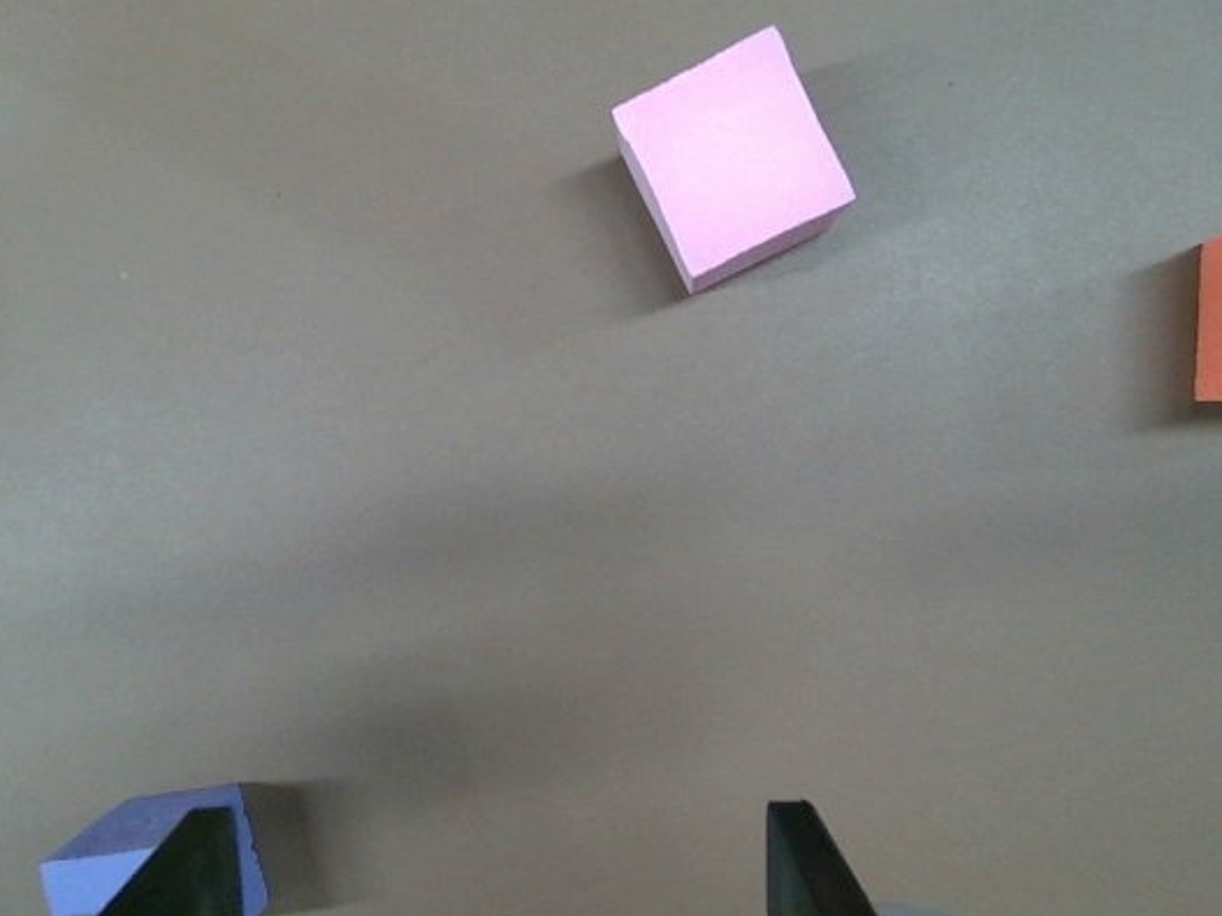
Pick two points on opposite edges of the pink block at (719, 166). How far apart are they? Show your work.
Physical size ≈ 6.0 cm
Edges: (647, 201), (817, 120)
Size in the image = sqrt((817 - 647)^2 + (201 - 120)^2) = 188 px
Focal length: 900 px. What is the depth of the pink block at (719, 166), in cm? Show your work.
Depth = focal length * physical size / size in the image = 900 * 6.0 / 188 = 28.7 cm
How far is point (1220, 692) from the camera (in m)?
0.35
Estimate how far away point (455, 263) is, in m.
0.37
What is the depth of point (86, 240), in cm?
39.1
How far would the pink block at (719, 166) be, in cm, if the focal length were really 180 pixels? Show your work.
Depth = focal length * physical size / size in the image = 180 * 6.0 / 188 = 5.7 cm
